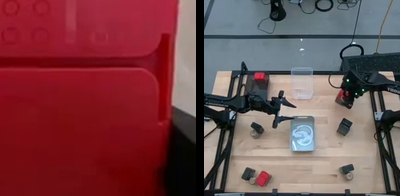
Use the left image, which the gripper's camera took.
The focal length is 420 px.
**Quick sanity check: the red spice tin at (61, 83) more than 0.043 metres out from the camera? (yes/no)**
yes

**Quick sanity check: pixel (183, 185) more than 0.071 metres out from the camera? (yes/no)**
yes

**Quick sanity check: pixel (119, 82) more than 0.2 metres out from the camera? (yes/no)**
no

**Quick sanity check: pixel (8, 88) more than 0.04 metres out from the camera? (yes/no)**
yes

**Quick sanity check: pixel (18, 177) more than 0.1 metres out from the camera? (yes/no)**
no

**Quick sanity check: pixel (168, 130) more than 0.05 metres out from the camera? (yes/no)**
yes

